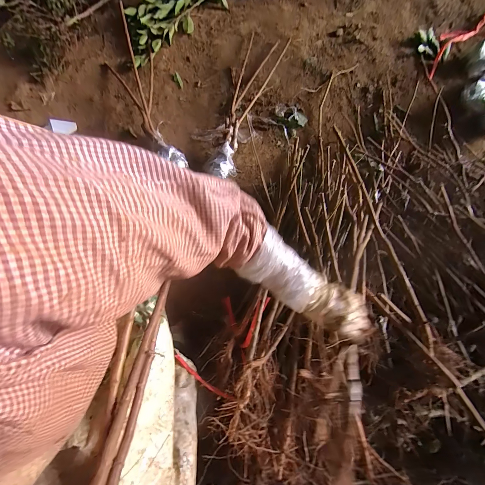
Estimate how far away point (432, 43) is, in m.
0.931
